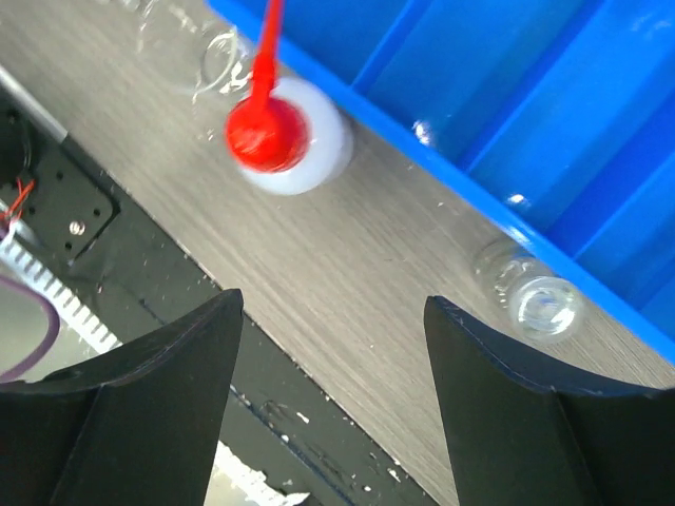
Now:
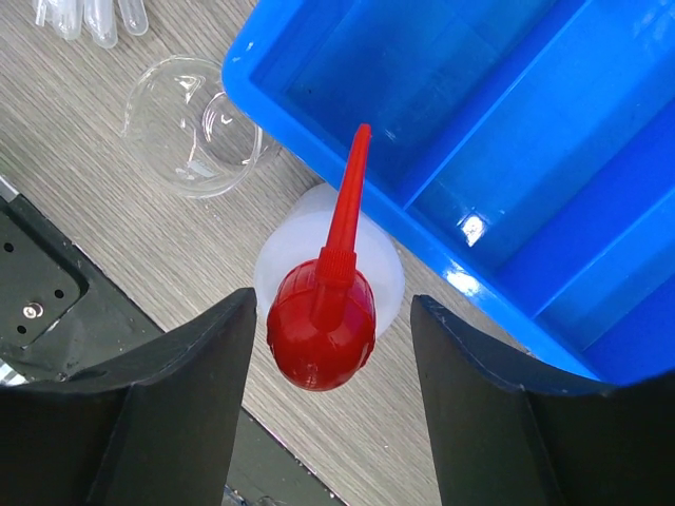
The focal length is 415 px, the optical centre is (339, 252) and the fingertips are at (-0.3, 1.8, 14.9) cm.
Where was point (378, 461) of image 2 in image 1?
[366, 361]
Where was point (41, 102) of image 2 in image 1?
[84, 60]
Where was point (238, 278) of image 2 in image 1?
[236, 192]
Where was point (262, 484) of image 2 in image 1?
[265, 389]
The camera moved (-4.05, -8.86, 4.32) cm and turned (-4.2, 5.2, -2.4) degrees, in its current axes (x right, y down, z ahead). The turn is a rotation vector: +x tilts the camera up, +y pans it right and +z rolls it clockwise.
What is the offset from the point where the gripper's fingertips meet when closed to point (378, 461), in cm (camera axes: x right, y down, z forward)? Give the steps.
Same point in image 1: (366, 361)
Lens distortion: small
With the camera's turn undone = (366, 361) rotated by (4.2, -5.2, 2.4) degrees = (324, 329)
Parallax in y = 329 − 461 = -132 px
Pixels from centre = 329 − 252 = 77 px
Depth = (focal length × move down − pixels from centre × move ahead) ÷ parallax = (415 × (-8.86) − 77 × 4.32) ÷ (-132) = (-3676.9 − 332.64) ÷ (-132) = -4009.54 ÷ (-132) = 30.4 cm
Right of the camera = (x − centre x) × depth ÷ focal length = (378 − 339) × 30.4 ÷ 415 = 2.9 cm
Down from the camera = (y − centre y) × depth ÷ focal length = (461 − 252) × 30.4 ÷ 415 = 15.3 cm
Offset = (right, down, depth) − fingertips = (2.9, 15.3, 30.4) − (-0.3, 1.8, 14.9) = (3.2, 13.5, 15.5) cm
Would the fingertips close on that exact spot? no
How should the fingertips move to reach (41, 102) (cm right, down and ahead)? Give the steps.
Same point in image 1: (84, 60)
Lens distortion: small
With the camera's turn undone = (84, 60) rotated by (4.2, -5.2, 2.4) degrees = (27, -5)
Parallax in y = -5 − 102 = -107 px
Pixels from centre = -5 − 252 = -257 px
Depth = (focal length × move down − pixels from centre × move ahead) ÷ parallax = (415 × (-8.86) − (-257) × 4.32) ÷ (-107) = (-3676.9 − (-1110.24)) ÷ (-107) = -2566.66 ÷ (-107) = 24.0 cm
Right of the camera ≈ -17.5 cm
Down from the camera ≈ -8.8 cm
Offset = (right, down, depth) − fingertips = (-17.5, -8.8, 24.0) − (-0.3, 1.8, 14.9) = (-17.2, -10.6, 9.1) cm
Would the fingertips close on that exact spot? no
